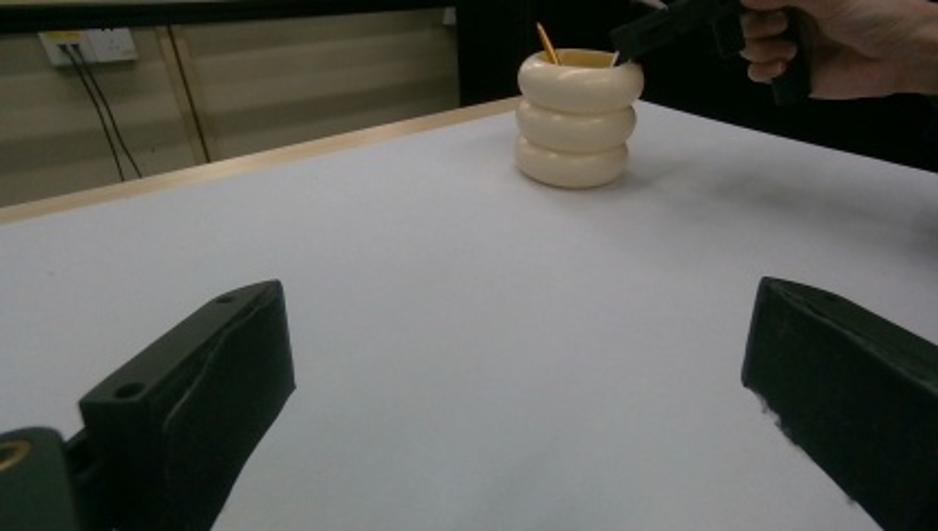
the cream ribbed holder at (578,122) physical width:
9.9 centimetres
